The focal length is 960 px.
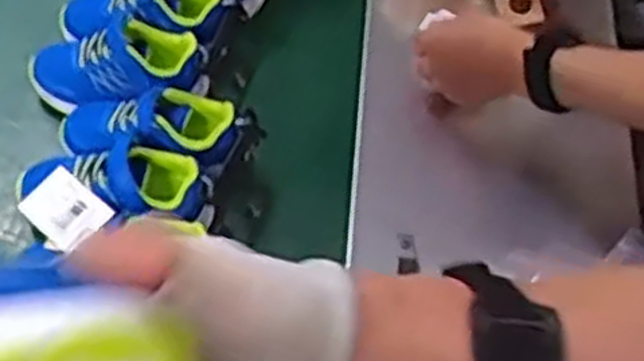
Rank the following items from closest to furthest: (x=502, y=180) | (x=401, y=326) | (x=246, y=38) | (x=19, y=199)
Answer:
(x=401, y=326)
(x=19, y=199)
(x=246, y=38)
(x=502, y=180)

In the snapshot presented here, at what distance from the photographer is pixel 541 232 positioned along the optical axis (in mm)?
1032

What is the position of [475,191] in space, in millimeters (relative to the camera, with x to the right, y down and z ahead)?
(161, 11, 1038)

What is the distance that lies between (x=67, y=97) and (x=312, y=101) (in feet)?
0.78

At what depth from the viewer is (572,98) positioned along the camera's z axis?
2.498ft

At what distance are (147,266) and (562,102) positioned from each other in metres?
0.53

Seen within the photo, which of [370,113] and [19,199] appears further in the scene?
[370,113]

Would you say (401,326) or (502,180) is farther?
(502,180)

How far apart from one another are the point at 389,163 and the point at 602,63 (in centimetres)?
35.0

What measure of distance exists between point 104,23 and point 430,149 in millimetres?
374

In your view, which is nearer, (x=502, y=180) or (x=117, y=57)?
(x=117, y=57)

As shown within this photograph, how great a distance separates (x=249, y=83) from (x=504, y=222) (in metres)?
0.32

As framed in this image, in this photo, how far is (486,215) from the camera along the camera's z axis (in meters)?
1.03

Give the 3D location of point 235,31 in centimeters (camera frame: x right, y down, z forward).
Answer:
(-8.4, -14.5, 92.6)

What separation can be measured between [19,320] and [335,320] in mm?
134

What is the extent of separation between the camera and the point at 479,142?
876mm

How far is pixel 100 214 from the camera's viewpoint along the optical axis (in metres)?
0.76

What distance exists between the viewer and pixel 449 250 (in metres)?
1.03

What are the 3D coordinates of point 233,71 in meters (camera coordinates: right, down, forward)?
(-0.085, -0.105, 0.914)

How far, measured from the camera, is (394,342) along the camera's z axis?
0.38 m

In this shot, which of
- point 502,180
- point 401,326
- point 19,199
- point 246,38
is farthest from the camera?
point 502,180

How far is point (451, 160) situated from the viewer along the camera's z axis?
1.04 m

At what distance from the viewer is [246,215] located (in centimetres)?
81.9
